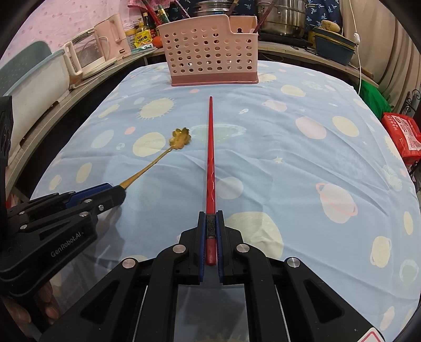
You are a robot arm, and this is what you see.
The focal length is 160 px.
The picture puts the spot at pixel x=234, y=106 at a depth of 22.5 centimetres.
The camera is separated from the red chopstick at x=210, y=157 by 16.3 centimetres.
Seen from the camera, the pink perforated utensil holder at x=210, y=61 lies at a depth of 25.2 centimetres.
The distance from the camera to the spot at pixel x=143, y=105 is 26.8 centimetres.
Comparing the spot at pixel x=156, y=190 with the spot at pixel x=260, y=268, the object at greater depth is the spot at pixel x=156, y=190.
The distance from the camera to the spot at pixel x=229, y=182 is 14.8 centimetres.
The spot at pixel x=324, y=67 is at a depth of 47.8 centimetres.
